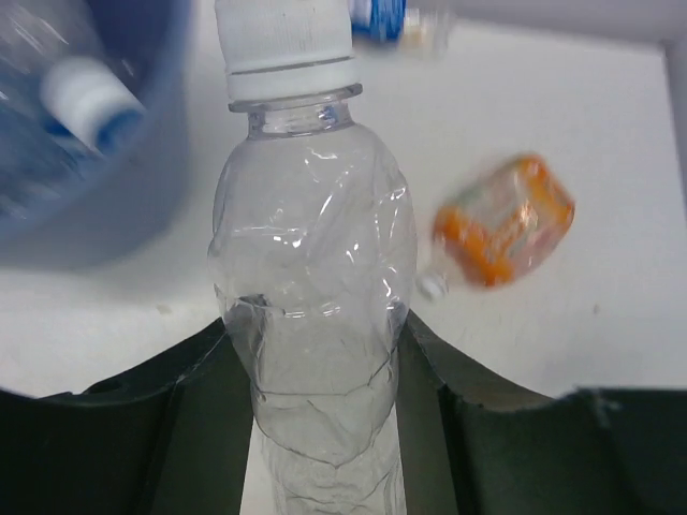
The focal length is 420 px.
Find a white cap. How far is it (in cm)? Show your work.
Pixel: (84, 96)
Edge pixels: (61, 123), (113, 75)
Span in pixels = sqrt((113 - 61)^2 + (123 - 75)^2) = 71 px
Actual span: about 3.0 cm
Depth = focal length * actual span / span in pixels = 420 * 3.0 / 71 = 17.7 cm
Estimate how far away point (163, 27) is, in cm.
18.5
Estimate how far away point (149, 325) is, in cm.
40.8
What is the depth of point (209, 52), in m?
0.454
